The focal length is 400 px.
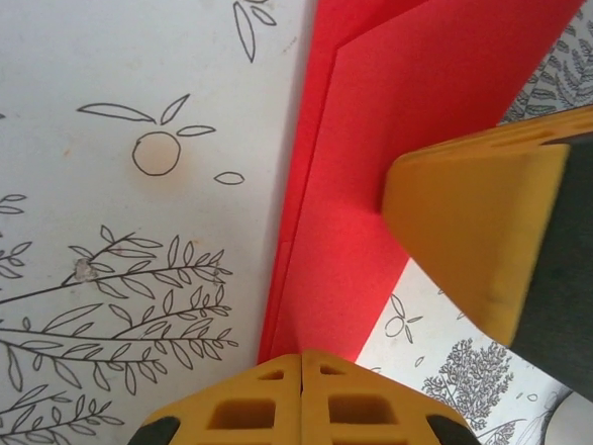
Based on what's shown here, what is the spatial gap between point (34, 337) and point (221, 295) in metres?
0.035

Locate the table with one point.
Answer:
(97,183)

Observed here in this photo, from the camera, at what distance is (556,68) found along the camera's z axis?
0.394 feet

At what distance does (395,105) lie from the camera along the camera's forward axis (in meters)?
0.092

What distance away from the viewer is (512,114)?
116 millimetres

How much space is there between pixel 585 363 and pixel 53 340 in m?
0.091

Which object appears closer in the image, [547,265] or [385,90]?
[547,265]

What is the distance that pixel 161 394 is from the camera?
84 millimetres

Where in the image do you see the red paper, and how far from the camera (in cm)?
(349, 183), 9.1 cm

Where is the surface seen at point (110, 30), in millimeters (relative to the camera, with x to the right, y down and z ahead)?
(-30, -31, 64)

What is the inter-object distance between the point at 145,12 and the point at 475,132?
3.29 inches

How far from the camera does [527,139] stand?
0.231 feet

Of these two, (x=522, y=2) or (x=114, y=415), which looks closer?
(x=114, y=415)

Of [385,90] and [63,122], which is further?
[385,90]

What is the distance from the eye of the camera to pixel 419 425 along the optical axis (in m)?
0.060

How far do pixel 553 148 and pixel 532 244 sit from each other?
1.5 cm

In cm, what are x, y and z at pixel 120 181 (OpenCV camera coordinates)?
(-3.1, -0.7, 7.0)

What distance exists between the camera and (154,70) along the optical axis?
68 mm

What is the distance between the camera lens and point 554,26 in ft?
0.370
